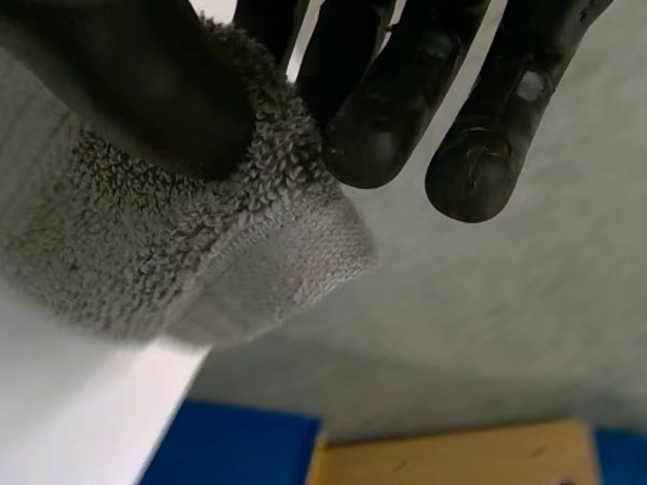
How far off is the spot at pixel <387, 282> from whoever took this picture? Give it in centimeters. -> 79.7 cm
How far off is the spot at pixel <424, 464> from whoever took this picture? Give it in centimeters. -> 91.2 cm
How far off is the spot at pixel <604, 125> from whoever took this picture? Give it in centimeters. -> 61.5 cm
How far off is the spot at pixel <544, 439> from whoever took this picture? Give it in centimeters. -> 86.4 cm
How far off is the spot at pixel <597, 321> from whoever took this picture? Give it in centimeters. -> 75.9 cm
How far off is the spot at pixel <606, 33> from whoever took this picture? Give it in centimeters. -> 56.4 cm
